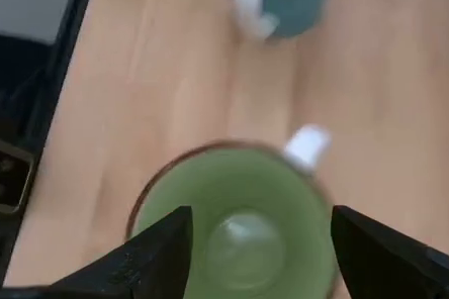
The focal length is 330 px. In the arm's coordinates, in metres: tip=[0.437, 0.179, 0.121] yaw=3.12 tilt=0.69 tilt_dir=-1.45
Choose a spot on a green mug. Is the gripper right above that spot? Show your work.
Green mug: at (228, 183)
Spot straight below the gripper: (269, 244)
Offset right in the picture ~ -0.017 m
Offset up in the picture ~ 0.020 m
Picture right, in the arm's axes = (cos(yaw), sin(yaw)) = (cos(3.12), sin(3.12)) = (-1.000, 0.022)
Picture up, in the arm's axes = (-sin(yaw), cos(yaw)) = (-0.022, -1.000)
Move = offset right * picture right + offset up * picture up = -0.017 * (-1.000, 0.022) + 0.020 * (-0.022, -1.000) = (0.017, -0.020) m
Target = tip + move = (0.437, 0.179) + (0.017, -0.020) = (0.454, 0.159) m
Distance to move = sqrt(0.017**2 + (-0.020)**2) = 0.026 m
Lined up (within 0.02 m)? 0.026 >= 0.02, so no
